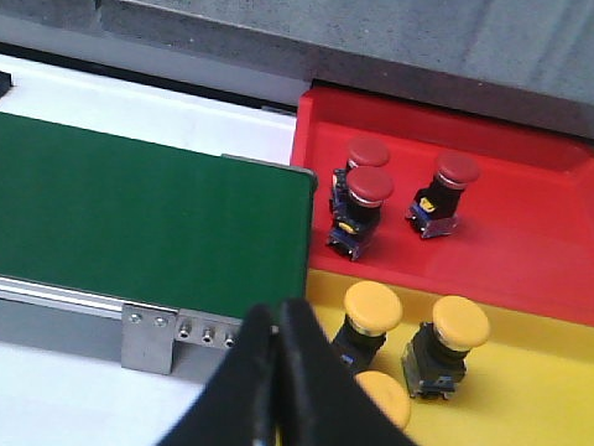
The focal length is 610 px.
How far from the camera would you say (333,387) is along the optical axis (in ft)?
0.276

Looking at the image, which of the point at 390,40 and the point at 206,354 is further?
the point at 390,40

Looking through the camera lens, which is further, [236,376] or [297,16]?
[297,16]

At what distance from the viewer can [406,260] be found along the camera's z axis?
1.757ft

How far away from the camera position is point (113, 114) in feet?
1.974

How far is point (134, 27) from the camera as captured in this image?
59.2 centimetres

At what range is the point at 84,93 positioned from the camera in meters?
0.616

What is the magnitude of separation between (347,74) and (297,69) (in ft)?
0.165

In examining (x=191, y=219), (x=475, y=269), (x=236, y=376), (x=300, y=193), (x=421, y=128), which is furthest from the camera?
(x=421, y=128)

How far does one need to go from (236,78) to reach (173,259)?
297mm

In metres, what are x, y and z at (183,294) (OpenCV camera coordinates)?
(-0.071, 0.044, 0.381)

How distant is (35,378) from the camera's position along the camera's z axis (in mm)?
398

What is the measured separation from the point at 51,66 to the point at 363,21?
0.335 meters

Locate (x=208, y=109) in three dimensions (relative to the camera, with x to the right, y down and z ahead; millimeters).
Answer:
(-94, -121, 641)

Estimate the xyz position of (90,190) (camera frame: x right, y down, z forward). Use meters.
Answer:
(-0.145, -0.023, 0.425)

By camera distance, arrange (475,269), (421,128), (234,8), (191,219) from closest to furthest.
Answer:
1. (191,219)
2. (475,269)
3. (234,8)
4. (421,128)

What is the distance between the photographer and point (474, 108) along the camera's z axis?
62.1cm

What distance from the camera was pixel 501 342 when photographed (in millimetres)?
491

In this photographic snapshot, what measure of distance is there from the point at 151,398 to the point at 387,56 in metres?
0.385

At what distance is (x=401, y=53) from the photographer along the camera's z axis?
23.76 inches

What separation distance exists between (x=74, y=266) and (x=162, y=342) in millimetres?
72

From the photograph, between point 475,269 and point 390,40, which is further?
point 390,40

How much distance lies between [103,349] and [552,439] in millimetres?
316
